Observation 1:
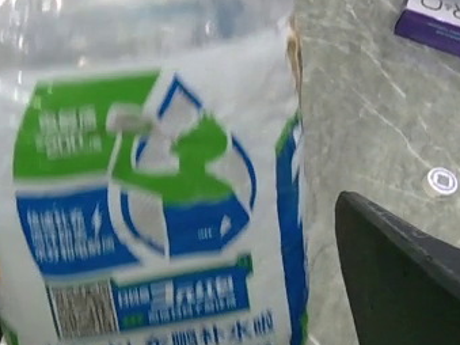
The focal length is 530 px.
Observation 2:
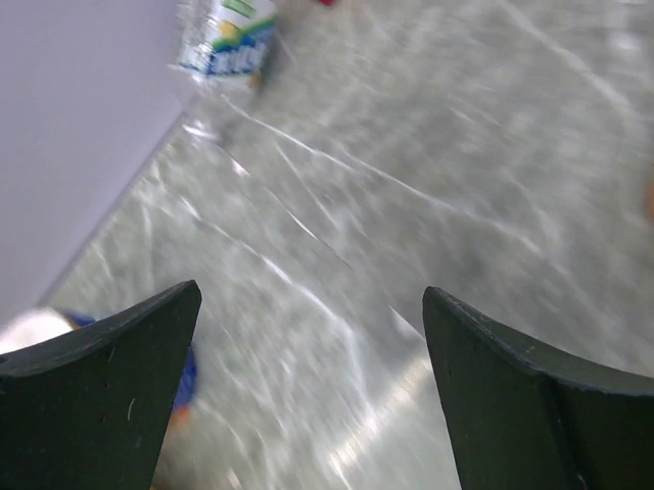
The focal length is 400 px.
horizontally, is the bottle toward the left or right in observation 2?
left

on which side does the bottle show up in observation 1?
left

